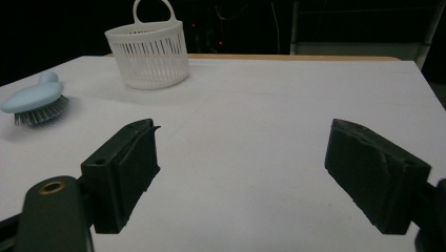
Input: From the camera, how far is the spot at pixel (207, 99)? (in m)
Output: 0.340 m
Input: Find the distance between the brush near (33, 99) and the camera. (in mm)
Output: 299 mm
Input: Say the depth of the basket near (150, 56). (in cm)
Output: 35.5 cm
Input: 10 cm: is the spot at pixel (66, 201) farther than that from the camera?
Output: No
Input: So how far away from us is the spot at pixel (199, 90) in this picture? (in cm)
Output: 36.7 cm
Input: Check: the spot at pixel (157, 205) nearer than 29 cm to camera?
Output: Yes
